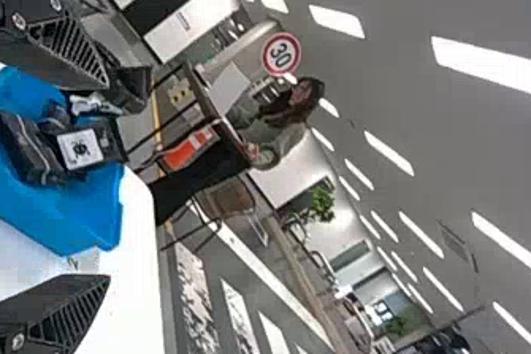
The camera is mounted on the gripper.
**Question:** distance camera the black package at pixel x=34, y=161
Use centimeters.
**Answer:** 47.2 cm

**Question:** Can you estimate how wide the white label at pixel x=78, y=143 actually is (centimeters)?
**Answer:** 6.0 cm

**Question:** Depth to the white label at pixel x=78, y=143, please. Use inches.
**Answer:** 21.8 in

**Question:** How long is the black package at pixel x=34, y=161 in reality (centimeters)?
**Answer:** 11.8 cm

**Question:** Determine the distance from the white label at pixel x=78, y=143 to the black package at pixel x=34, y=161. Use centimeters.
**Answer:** 9.2 cm

